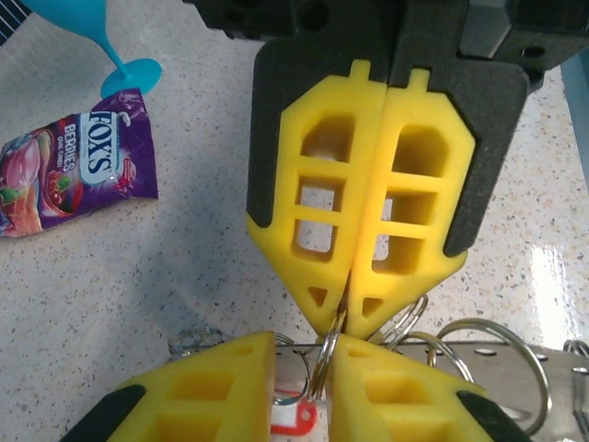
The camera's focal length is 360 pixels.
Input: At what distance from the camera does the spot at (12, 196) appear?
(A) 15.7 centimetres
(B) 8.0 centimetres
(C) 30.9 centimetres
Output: (C) 30.9 centimetres
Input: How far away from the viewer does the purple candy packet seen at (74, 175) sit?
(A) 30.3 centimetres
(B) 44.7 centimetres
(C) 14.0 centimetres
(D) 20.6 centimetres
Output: (A) 30.3 centimetres
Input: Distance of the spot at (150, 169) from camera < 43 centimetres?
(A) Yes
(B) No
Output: (A) Yes
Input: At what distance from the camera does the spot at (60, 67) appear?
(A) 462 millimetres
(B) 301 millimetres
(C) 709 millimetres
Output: (A) 462 millimetres
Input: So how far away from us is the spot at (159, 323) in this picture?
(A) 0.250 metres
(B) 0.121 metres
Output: (A) 0.250 metres
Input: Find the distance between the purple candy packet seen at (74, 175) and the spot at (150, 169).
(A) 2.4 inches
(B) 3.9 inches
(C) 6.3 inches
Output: (A) 2.4 inches
